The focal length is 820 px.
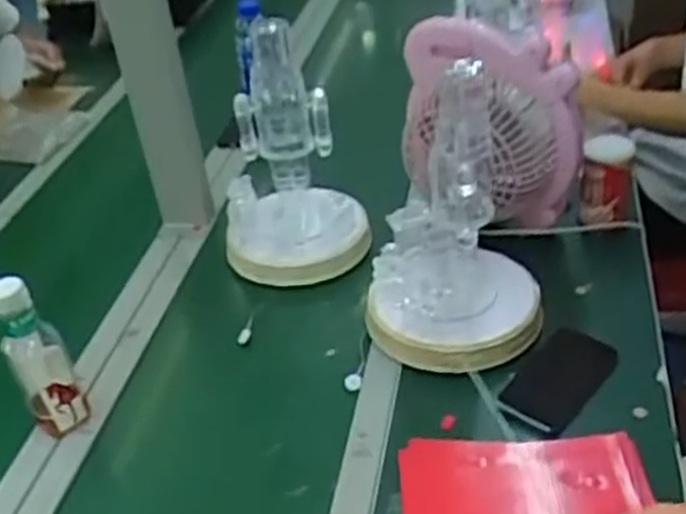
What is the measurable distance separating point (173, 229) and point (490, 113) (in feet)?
1.885

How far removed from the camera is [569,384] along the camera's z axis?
36.75 inches

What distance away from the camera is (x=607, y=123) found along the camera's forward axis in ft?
4.380

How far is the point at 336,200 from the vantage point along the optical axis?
117.2 cm

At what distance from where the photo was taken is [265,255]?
3.738 feet

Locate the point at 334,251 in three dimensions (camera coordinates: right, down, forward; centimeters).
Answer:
(-1.3, -0.8, 114.3)

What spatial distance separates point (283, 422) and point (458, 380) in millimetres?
212

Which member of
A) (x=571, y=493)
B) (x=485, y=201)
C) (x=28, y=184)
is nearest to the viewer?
(x=571, y=493)

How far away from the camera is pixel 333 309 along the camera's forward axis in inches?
43.38

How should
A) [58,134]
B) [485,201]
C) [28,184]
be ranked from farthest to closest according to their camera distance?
[58,134]
[28,184]
[485,201]

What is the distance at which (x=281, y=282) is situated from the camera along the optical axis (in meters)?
1.158

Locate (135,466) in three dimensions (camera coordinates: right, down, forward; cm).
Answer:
(-29.7, 29.9, 114.5)

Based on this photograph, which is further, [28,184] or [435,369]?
[28,184]

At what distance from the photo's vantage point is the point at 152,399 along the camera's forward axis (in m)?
1.187

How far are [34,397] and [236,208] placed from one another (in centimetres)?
38.7

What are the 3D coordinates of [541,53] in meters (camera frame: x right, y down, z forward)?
(0.227, -0.234, 0.976)

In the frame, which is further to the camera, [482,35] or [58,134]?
[58,134]

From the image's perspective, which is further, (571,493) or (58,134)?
(58,134)

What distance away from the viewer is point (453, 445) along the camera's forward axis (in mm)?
874

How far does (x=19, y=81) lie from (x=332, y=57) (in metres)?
0.771

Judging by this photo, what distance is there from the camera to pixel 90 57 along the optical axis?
6.638ft

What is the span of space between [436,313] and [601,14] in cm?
92.1

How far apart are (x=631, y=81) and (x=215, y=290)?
2.479ft
